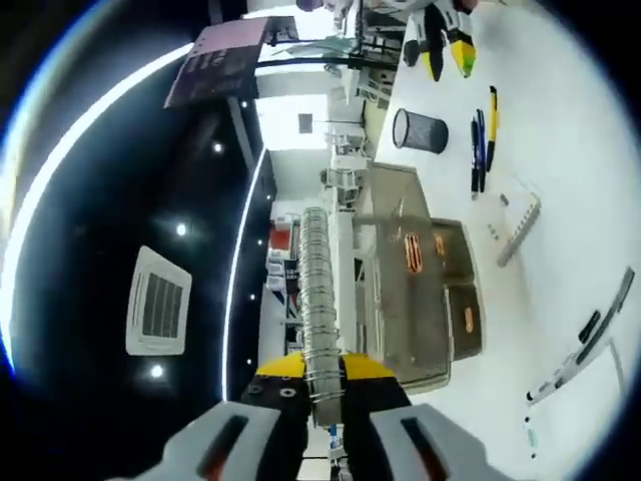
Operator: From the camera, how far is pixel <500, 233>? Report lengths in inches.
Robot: 8.9 inches.
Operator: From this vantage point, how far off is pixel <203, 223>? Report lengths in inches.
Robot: 109.3 inches.
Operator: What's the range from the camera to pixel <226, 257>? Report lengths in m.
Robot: 3.437 metres.
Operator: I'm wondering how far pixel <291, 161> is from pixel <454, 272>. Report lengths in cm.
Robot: 576.3 centimetres.
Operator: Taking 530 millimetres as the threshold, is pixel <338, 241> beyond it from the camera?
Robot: No.
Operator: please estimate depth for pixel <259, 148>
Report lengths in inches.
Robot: 177.9 inches.
